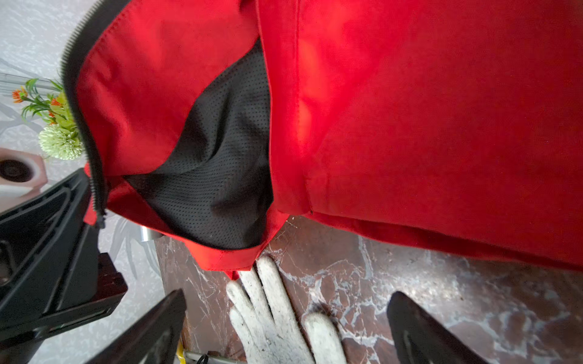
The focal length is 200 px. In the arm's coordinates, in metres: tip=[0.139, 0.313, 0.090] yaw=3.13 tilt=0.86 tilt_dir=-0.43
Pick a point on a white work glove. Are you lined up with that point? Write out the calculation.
White work glove: at (268, 330)
Where the gripper would land, going straight down: (361, 245)
Offset right in the image: about -0.090 m
Offset up in the image: about -0.114 m
Image right, in the arm's axes = (cos(yaw), sin(yaw)) = (cos(3.13), sin(3.13)) = (-1.000, 0.012)
Image up, in the arm's axes = (-sin(yaw), cos(yaw)) = (-0.012, -1.000)
Move = offset right * image right + offset up * image up = -0.090 * (-1.000, 0.012) + (-0.114) * (-0.012, -1.000) = (0.091, 0.113) m
New position = tip + move = (0.139, 0.313) + (0.091, 0.113) = (0.230, 0.426) m
Length of the move = sqrt(0.091^2 + 0.113^2) = 0.145 m
Lined up (within 0.02 m)? 0.145 >= 0.02, so no
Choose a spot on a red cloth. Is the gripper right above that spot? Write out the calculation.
Red cloth: at (426, 148)
Where the gripper would land, going straight down: (361, 245)
Offset right in the image: about 0.038 m
Offset up in the image: about 0.065 m
Image right, in the arm's axes = (cos(yaw), sin(yaw)) = (cos(3.13), sin(3.13)) = (-1.000, 0.012)
Image up, in the arm's axes = (-sin(yaw), cos(yaw)) = (-0.012, -1.000)
Move = offset right * image right + offset up * image up = 0.038 * (-1.000, 0.012) + 0.065 * (-0.012, -1.000) = (-0.039, -0.065) m
New position = tip + move = (0.139, 0.313) + (-0.039, -0.065) = (0.100, 0.248) m
Length of the move = sqrt((-0.039)^2 + (-0.065)^2) = 0.076 m
Lined up (within 0.02 m)? 0.076 >= 0.02, so no
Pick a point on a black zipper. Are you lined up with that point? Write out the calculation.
Black zipper: at (80, 48)
Where the gripper would land, going straight down: (361, 245)
Offset right in the image: about -0.086 m
Offset up in the image: about 0.112 m
Image right, in the arm's axes = (cos(yaw), sin(yaw)) = (cos(3.13), sin(3.13)) = (-1.000, 0.012)
Image up, in the arm's axes = (-sin(yaw), cos(yaw)) = (-0.012, -1.000)
Move = offset right * image right + offset up * image up = -0.086 * (-1.000, 0.012) + 0.112 * (-0.012, -1.000) = (0.085, -0.113) m
New position = tip + move = (0.139, 0.313) + (0.085, -0.113) = (0.224, 0.200) m
Length of the move = sqrt(0.085^2 + (-0.113)^2) = 0.141 m
Lined up (within 0.02 m)? 0.141 >= 0.02, so no
